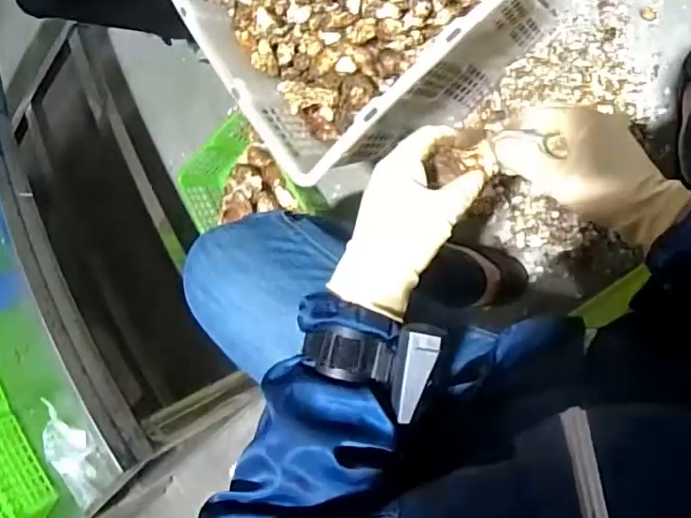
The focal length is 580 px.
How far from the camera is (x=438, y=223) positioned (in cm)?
40.6

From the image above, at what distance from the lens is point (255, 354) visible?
512 mm

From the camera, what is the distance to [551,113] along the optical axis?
0.389 metres

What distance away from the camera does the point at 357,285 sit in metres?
0.399

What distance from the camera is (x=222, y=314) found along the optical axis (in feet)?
1.716

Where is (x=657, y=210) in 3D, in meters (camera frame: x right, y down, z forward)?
(0.194, -0.032, 0.326)

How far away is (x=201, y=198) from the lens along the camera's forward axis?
1.035m

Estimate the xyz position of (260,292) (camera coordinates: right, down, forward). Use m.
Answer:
(-0.075, 0.028, 0.505)

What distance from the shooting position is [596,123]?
0.359 metres

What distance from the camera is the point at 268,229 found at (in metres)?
0.541

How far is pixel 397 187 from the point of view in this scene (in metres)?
0.416

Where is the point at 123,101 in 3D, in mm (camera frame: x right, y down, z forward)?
(-473, -305, 1099)
